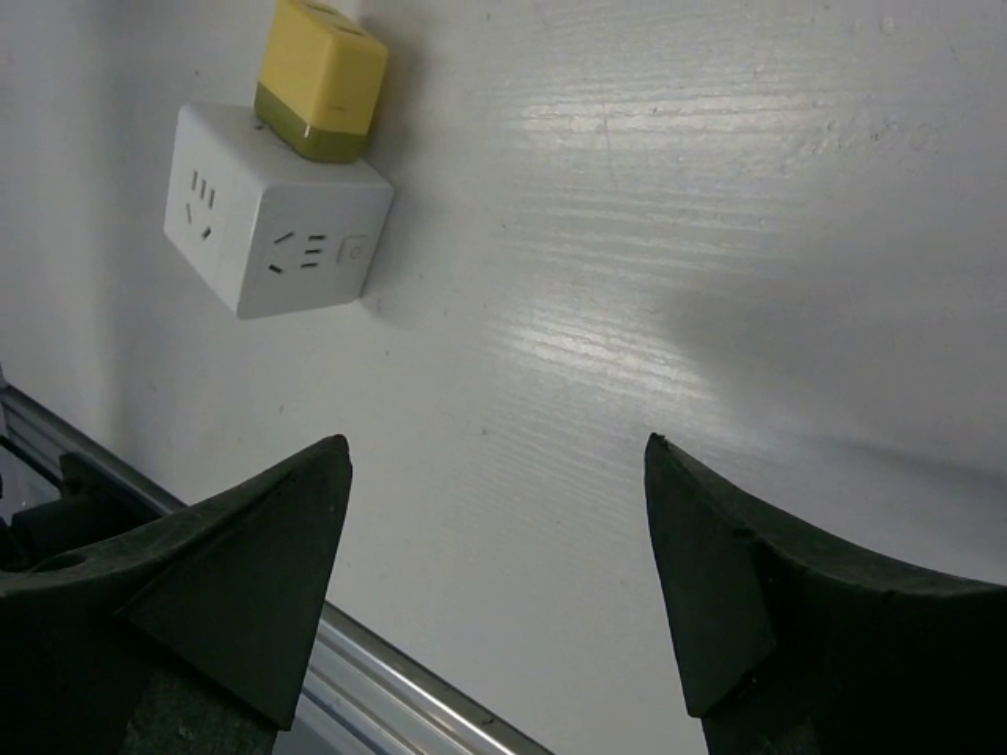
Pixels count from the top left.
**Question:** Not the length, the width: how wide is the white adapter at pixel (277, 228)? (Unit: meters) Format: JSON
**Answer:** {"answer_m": 0.081}

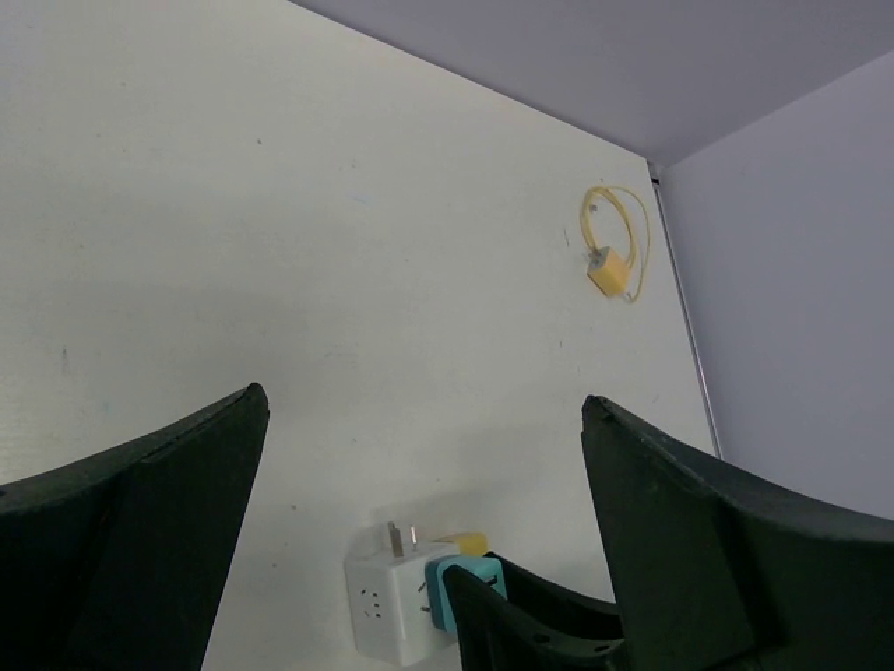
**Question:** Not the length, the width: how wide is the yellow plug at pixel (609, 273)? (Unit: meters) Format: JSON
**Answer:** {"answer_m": 0.055}

